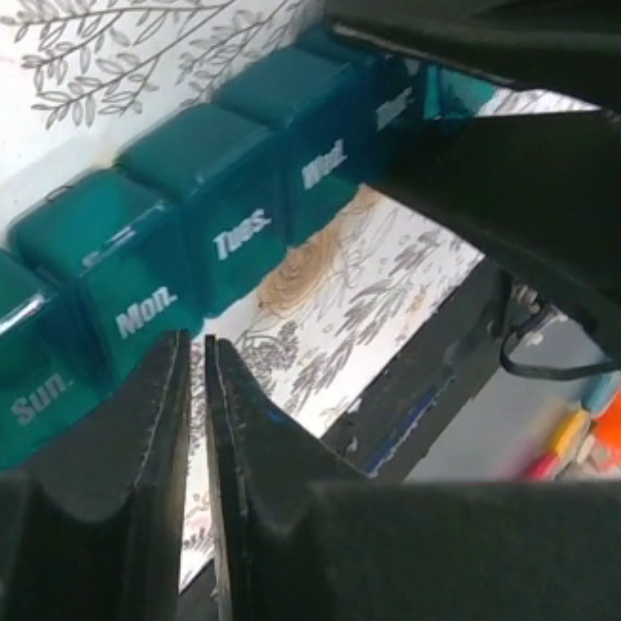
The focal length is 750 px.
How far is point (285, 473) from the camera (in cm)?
7.9
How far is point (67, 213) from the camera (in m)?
0.142
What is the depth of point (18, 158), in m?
0.140
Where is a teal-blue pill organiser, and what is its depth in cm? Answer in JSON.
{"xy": [207, 158], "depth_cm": 14.8}
